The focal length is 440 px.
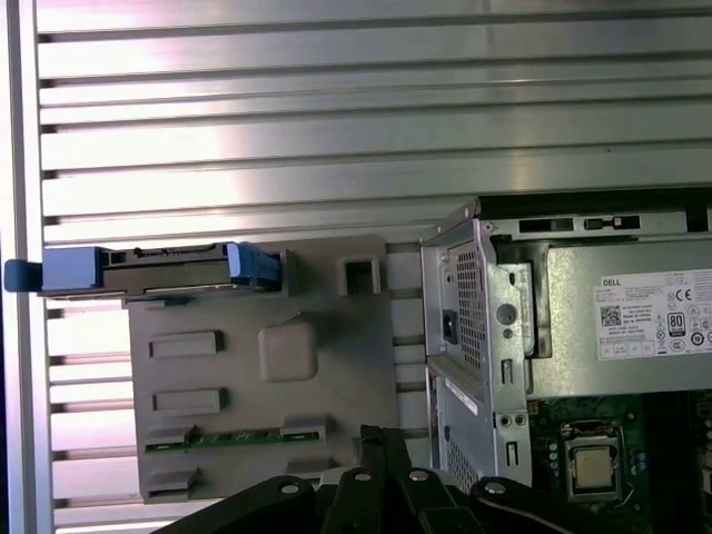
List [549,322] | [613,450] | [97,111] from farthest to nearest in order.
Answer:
[97,111] → [613,450] → [549,322]

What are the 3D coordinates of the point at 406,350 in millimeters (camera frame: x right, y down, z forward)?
(43, 67, 375)

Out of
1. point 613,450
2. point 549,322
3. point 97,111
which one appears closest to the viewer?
point 549,322

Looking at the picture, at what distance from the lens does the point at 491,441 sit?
206 millimetres

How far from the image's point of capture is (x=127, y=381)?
1.211ft

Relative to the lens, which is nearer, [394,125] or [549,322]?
[549,322]

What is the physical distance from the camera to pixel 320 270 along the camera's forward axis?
37.0 cm

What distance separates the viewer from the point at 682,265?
22.2cm

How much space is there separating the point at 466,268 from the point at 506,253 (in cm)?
8.0

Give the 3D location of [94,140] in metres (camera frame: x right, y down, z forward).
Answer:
(-0.227, -0.114, 0.376)

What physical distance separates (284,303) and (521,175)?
0.233 metres

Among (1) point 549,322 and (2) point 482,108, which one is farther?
(2) point 482,108

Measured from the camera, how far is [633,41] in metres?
0.389

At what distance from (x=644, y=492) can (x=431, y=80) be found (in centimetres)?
38.9

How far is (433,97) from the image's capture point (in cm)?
38.3

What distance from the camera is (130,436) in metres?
0.367

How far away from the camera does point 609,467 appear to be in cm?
35.3

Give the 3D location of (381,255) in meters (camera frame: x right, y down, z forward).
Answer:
(0.021, -0.014, 0.373)

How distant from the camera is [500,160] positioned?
38.3 cm

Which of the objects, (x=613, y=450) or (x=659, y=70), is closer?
(x=613, y=450)

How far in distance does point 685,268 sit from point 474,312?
0.112 meters

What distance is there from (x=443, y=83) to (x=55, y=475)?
470mm

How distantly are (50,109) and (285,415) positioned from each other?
0.332 meters
